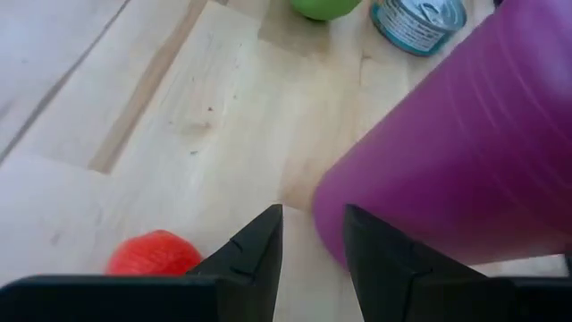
**teleop check: sideways distance from claw to the small red fruit?**
Left: 5.8 centimeters.

**To aim the TCP right at the small red fruit, is that up or down in the image?**
Down.

